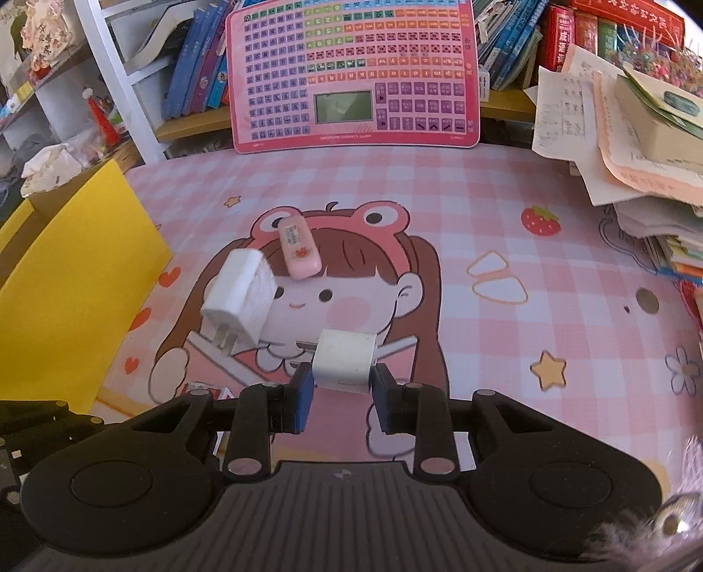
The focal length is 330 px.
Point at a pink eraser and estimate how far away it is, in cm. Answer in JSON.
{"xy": [301, 255], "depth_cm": 23.1}
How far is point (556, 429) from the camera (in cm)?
6.1
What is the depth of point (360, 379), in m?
0.135
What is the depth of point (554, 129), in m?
0.213
